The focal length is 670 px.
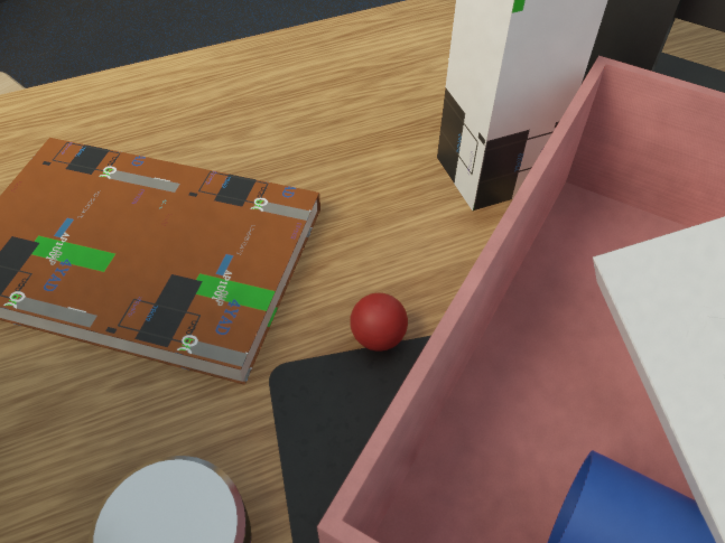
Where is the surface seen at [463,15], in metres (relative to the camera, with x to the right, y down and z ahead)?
(0.071, -0.180, 0.469)

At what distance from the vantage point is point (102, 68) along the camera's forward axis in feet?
7.16

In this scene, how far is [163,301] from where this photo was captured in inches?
18.50

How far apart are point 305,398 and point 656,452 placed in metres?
0.23

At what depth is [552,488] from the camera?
408 millimetres

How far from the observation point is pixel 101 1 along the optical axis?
7.970 feet

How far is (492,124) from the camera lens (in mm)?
481

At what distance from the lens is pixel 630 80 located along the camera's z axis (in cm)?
47.4

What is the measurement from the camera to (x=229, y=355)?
44.4cm

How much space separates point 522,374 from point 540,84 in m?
0.20

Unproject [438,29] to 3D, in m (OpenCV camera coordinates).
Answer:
(0.081, -0.259, 0.714)

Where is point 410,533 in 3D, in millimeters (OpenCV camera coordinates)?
(28, 152, 391)

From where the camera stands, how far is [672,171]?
1.670 feet

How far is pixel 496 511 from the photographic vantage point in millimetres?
400

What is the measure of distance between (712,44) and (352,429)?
566 millimetres
